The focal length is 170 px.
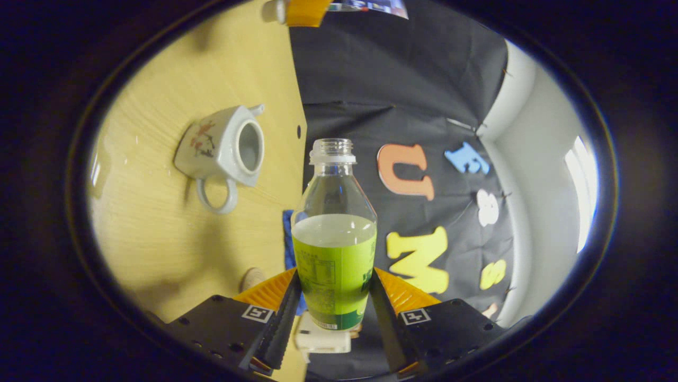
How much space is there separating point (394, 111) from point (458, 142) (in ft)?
1.846

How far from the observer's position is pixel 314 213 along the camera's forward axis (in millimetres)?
100

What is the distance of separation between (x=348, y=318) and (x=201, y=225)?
176mm

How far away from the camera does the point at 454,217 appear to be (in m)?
0.713

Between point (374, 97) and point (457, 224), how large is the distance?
3.034 ft

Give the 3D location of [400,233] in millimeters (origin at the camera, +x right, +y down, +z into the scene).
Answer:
(240, 172, 640)

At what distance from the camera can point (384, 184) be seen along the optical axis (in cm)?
72.9

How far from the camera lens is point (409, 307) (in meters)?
0.070

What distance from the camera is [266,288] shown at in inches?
3.62

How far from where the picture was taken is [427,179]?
0.787 metres

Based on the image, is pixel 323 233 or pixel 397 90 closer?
pixel 323 233

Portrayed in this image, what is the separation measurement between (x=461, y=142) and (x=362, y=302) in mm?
1381

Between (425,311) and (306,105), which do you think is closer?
(425,311)

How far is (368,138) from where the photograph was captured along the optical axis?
2.736 feet

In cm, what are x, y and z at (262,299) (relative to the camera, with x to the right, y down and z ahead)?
(-4.8, 7.2, 7.7)

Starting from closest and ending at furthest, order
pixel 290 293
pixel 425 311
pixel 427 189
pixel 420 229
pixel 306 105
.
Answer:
1. pixel 425 311
2. pixel 290 293
3. pixel 420 229
4. pixel 427 189
5. pixel 306 105

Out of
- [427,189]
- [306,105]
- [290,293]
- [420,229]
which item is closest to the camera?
[290,293]

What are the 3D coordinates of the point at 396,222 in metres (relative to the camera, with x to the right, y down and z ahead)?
(0.228, 0.125, 0.660)

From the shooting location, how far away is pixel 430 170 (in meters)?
0.818

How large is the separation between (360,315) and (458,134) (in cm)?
147.0

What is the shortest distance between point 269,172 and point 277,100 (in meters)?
0.238

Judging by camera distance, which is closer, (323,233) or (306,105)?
(323,233)

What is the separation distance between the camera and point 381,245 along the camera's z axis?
0.608 metres
